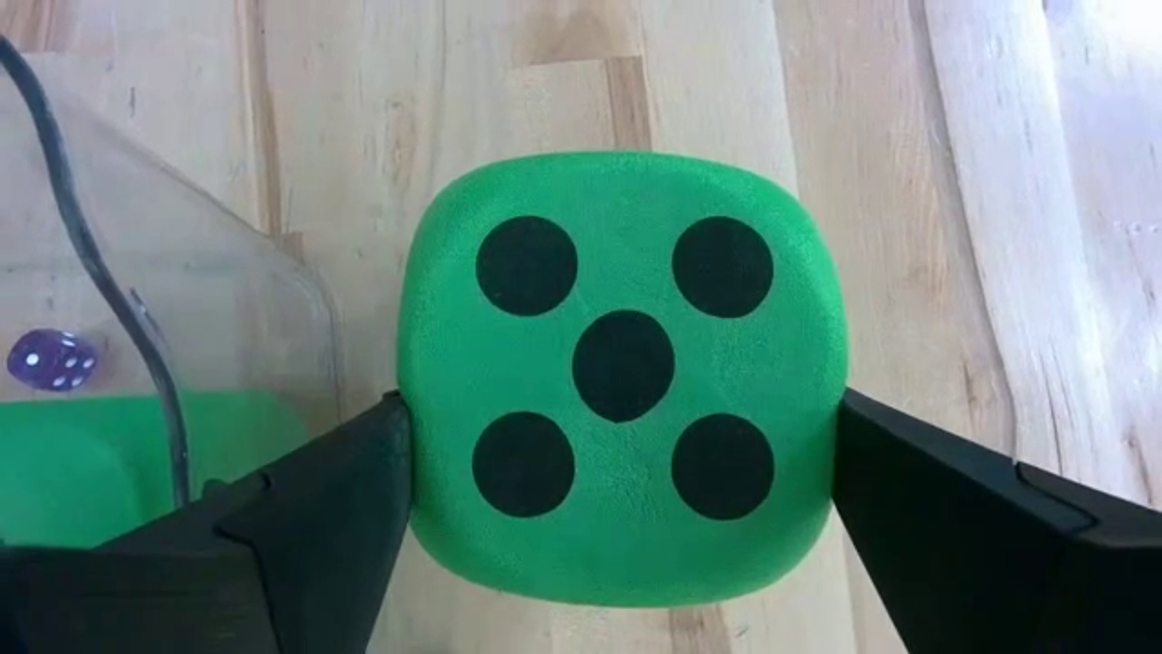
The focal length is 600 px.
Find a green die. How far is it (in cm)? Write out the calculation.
Position in the image: (623, 333)
Opposite edges: (623, 153), (623, 604)
Size in pixels = 604 - 153 = 451 px
Actual size ≈ 7.5 cm
Depth = focal length × actual size / size in pixels = 600 × 7.5 / 451 = 10.0 cm
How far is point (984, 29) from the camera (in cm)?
18.9
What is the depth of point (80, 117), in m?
0.182
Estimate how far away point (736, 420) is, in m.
0.097
